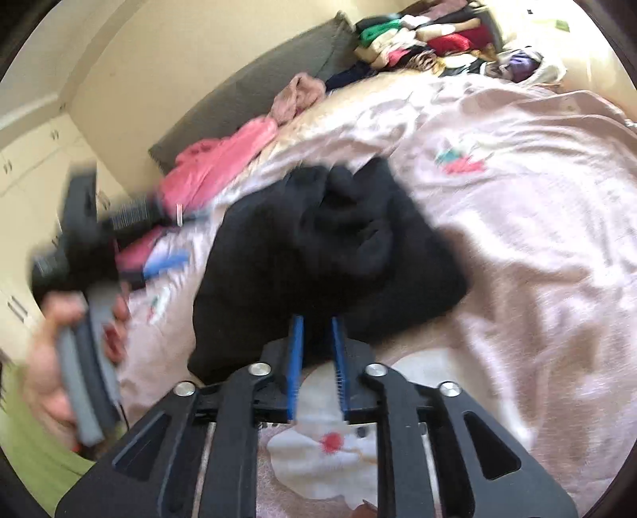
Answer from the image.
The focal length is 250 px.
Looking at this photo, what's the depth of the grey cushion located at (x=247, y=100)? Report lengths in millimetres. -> 1650 millimetres
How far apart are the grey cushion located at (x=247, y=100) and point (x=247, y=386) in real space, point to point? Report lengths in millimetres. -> 2170 millimetres
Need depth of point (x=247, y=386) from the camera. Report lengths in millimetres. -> 67 millimetres
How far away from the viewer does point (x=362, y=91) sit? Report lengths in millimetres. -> 940 millimetres
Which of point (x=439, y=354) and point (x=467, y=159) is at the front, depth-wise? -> point (x=439, y=354)
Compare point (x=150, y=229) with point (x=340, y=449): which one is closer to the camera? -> point (x=340, y=449)
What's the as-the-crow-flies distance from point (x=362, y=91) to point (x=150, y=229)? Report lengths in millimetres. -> 1155 millimetres
